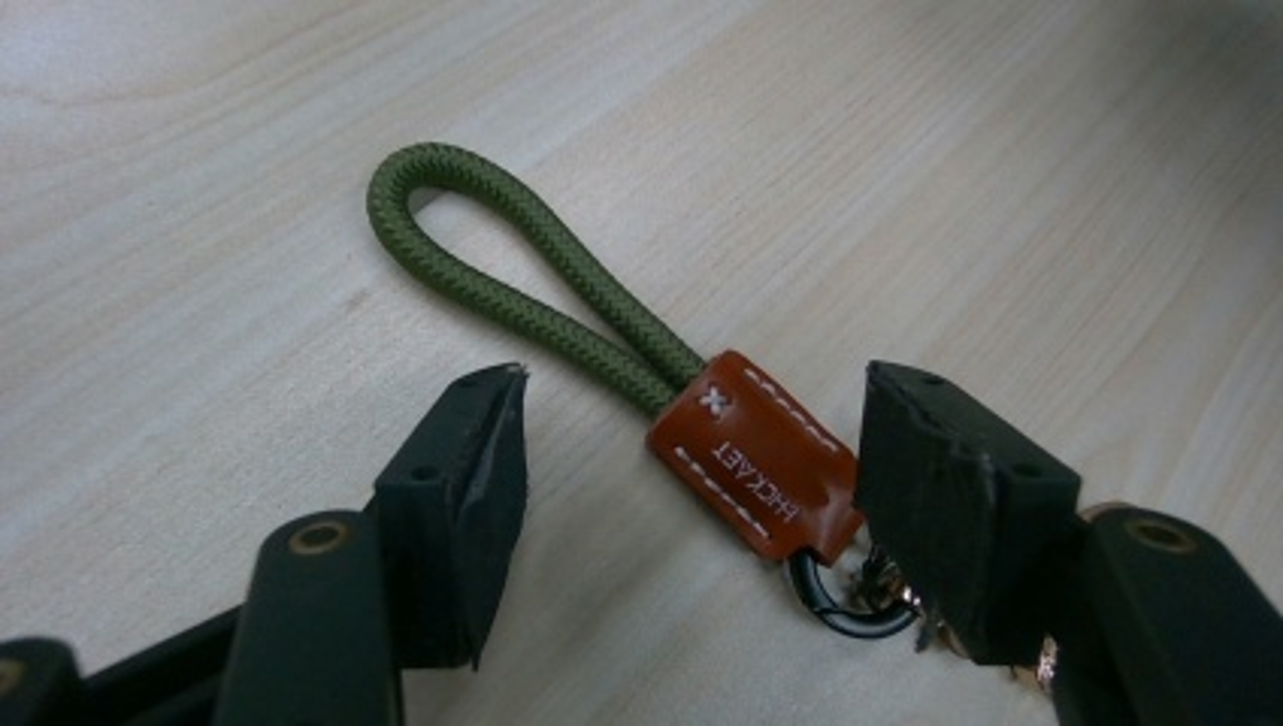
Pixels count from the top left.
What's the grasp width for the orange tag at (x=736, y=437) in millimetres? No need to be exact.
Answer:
24 mm
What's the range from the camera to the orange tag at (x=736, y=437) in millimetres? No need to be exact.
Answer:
114 mm
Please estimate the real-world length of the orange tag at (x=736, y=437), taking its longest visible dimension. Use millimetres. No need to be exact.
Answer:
39 mm
